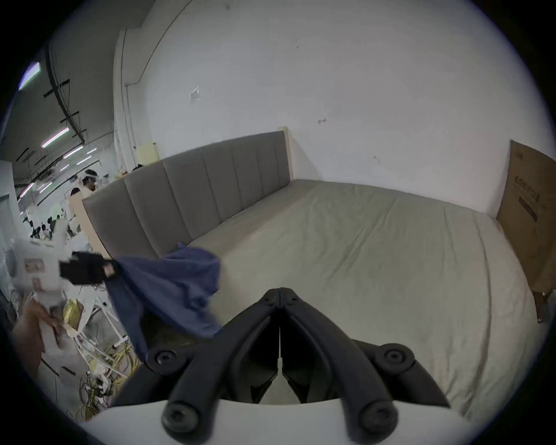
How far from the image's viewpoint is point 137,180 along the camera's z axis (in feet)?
1.353

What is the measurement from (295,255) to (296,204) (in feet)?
1.156

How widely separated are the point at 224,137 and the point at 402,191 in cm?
151.5

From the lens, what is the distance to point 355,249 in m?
0.459

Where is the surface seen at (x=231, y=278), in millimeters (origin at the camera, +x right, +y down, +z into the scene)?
(-131, 158, 438)

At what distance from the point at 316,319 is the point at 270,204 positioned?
78.2 centimetres

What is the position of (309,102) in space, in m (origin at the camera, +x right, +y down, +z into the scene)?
(0.195, -0.745, 0.831)

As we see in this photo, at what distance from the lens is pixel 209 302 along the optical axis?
0.370 metres

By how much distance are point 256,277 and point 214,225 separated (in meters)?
0.394

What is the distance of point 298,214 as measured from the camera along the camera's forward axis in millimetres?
696

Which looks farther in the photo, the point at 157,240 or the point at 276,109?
the point at 276,109

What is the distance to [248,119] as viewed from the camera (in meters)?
1.136

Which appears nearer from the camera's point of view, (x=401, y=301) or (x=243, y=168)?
(x=401, y=301)

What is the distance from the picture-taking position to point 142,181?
1.403ft

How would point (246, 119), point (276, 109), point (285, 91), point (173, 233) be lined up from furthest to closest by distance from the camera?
point (246, 119) > point (276, 109) > point (285, 91) > point (173, 233)

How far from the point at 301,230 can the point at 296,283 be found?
239 millimetres

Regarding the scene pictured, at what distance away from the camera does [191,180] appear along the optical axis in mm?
585

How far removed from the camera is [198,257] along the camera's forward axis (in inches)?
20.35

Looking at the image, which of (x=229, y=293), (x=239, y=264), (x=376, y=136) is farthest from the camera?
(x=376, y=136)

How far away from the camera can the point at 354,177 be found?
926mm

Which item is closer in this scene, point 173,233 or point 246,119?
point 173,233

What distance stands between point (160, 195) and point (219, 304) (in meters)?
0.432

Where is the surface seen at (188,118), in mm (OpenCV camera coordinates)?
(-1086, -1260, 1544)
